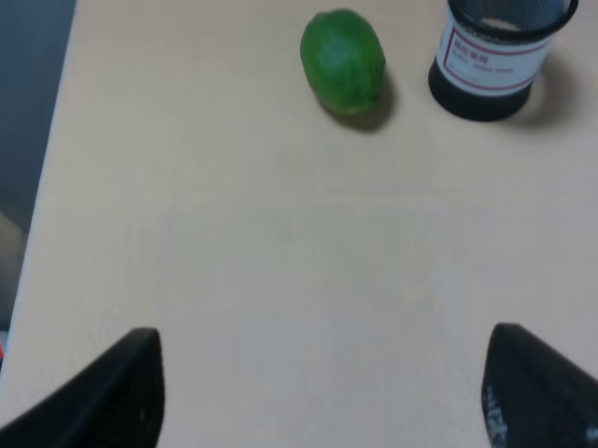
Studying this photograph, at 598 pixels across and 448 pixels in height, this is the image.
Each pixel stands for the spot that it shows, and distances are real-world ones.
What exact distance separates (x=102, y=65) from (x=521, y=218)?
0.364 meters

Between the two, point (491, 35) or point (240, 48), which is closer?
point (491, 35)

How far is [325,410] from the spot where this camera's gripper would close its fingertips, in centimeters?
23.6

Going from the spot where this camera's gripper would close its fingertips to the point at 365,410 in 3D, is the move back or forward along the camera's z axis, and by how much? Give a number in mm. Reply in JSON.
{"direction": "forward", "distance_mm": 220}

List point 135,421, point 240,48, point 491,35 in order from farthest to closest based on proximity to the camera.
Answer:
1. point 240,48
2. point 491,35
3. point 135,421

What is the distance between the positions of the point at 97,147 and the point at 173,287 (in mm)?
141

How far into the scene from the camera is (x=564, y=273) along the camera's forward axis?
1.244 feet

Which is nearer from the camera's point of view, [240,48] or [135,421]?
[135,421]

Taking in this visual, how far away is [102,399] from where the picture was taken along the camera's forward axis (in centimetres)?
9.0

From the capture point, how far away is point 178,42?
0.500 meters

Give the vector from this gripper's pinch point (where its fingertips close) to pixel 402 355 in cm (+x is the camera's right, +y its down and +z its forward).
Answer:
(5.9, 5.1, 23.5)

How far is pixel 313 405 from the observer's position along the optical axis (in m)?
0.347

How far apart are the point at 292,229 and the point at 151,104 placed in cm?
16.8

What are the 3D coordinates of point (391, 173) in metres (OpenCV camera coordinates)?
(0.065, -0.041, 0.425)

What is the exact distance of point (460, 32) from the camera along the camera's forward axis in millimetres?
374

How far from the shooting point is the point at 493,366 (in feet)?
0.340

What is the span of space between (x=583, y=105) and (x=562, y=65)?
0.141 feet

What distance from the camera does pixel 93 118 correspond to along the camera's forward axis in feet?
1.526

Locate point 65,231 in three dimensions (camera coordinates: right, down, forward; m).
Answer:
(-0.173, 0.003, 0.415)

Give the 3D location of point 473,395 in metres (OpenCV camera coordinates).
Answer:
(0.034, 0.034, 0.114)

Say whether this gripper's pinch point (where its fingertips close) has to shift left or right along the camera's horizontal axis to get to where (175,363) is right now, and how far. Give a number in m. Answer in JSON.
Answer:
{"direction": "left", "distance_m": 0.029}

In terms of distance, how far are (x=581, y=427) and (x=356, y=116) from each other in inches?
15.31

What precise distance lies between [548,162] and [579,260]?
80mm

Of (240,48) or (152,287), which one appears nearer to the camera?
(152,287)

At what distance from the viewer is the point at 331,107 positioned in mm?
420

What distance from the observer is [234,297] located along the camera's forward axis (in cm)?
38.4

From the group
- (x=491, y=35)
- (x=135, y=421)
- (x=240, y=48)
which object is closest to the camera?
(x=135, y=421)
